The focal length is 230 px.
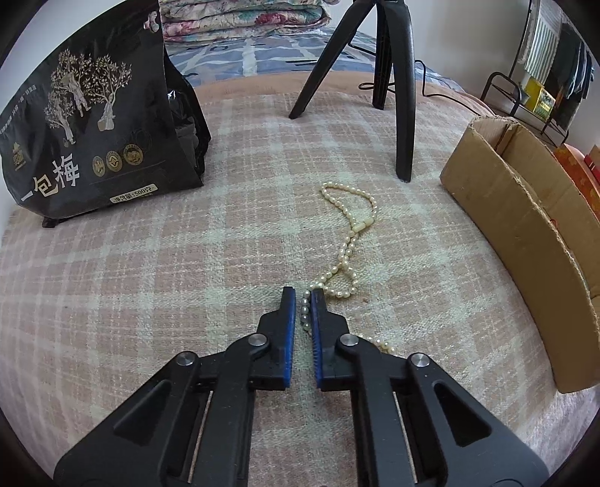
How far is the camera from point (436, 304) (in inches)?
4.57

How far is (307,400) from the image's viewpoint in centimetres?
9.0

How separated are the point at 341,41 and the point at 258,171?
0.454 feet

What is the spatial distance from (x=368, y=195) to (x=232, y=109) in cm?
18.3

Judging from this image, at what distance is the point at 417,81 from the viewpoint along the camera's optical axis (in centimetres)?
32.9

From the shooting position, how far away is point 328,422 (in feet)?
0.28

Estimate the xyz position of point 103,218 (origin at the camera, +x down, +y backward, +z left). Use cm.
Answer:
(-1.5, -14.4, 16.9)

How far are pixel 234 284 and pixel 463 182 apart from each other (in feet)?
0.59

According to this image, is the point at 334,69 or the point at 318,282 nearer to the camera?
the point at 318,282

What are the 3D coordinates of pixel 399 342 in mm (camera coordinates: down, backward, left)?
(57, -106, -52)

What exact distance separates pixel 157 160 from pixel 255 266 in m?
0.10

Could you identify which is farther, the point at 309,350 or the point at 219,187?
the point at 219,187

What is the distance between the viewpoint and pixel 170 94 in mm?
110

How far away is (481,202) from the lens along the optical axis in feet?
0.43

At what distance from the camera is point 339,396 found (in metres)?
0.09

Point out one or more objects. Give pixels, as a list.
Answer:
- black snack bag (93, 127)

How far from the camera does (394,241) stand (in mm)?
139

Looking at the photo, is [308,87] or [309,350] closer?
[309,350]
